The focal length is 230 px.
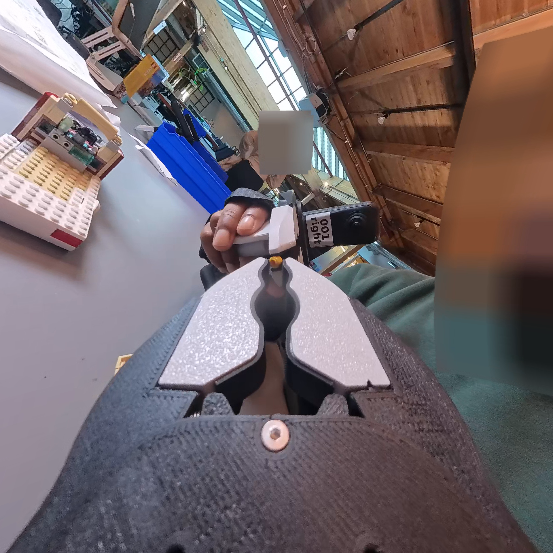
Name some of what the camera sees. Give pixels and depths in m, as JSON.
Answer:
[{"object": "table", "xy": [119, 284], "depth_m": 0.200}, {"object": "partly built lego model", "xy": [54, 167], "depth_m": 0.200}]

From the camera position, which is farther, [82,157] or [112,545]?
[82,157]

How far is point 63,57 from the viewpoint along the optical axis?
33.2 cm

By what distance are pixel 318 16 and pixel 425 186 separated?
3.391 meters

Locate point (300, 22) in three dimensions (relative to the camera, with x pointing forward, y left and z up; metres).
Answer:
(4.003, -0.415, 4.375)

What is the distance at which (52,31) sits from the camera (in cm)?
35.6

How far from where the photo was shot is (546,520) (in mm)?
145

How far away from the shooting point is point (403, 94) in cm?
346.1

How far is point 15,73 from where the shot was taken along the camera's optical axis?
0.264 meters

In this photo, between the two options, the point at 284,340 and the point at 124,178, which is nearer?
the point at 124,178

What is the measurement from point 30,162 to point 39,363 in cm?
16.1

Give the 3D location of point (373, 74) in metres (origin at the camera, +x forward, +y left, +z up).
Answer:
(3.470, -1.458, 3.018)

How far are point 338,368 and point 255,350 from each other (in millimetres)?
26

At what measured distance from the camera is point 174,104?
79.3cm

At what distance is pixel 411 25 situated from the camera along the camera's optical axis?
2702mm

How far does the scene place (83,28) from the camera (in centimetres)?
284.0

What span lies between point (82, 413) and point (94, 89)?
0.462 m

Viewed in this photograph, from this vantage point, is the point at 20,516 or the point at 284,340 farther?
the point at 284,340
